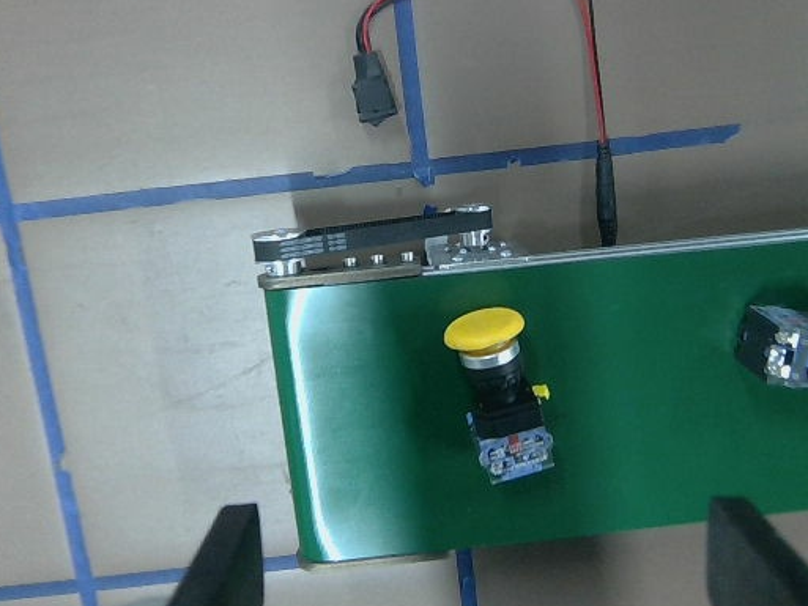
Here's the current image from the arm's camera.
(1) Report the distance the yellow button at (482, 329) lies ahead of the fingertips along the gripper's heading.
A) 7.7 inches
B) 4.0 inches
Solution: A) 7.7 inches
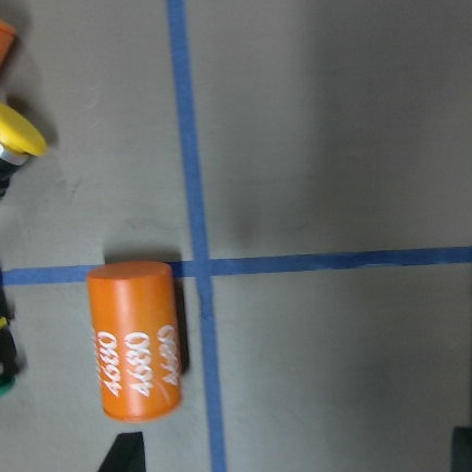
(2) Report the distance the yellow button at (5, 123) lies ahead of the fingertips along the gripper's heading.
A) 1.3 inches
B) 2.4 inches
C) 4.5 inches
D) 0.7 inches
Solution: C) 4.5 inches
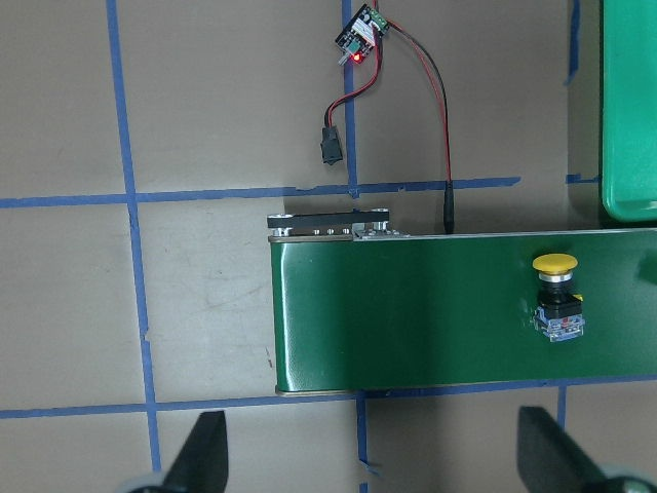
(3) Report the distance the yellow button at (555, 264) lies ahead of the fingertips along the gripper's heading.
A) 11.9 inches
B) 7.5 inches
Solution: A) 11.9 inches
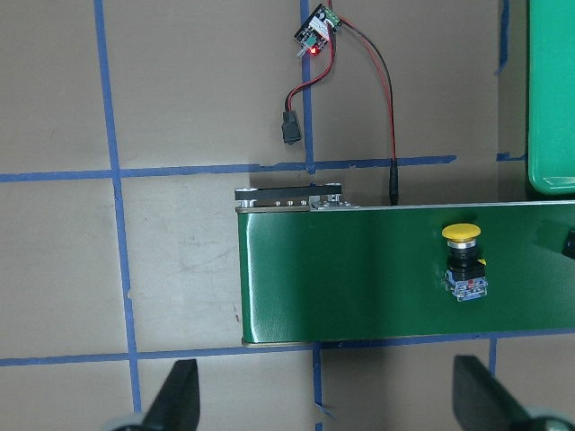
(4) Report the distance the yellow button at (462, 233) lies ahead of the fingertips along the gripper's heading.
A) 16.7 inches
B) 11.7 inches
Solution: B) 11.7 inches
